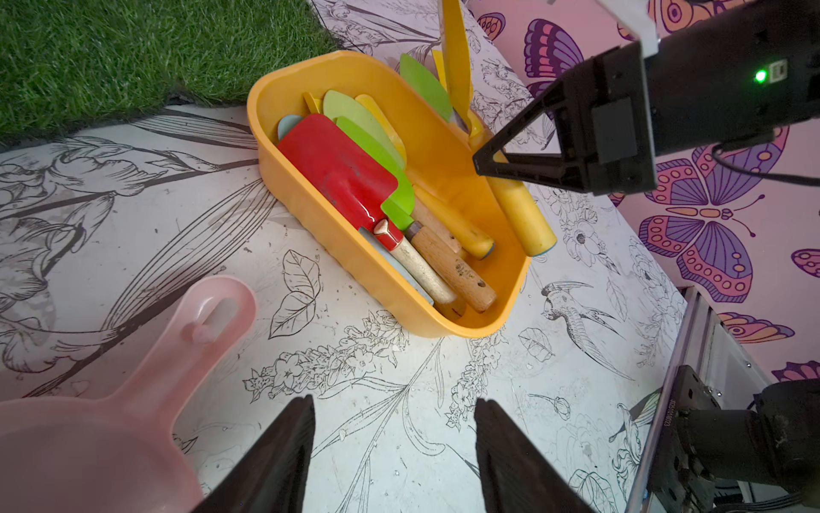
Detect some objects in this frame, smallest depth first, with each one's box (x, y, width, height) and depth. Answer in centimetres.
pink plastic pan: [0, 276, 256, 237], 13.0 cm
artificial grass mat: [0, 0, 337, 149], 19.2 cm
red garden trowel: [277, 114, 189, 206], 21.9 cm
yellow plastic bin: [247, 51, 283, 287], 28.6 cm

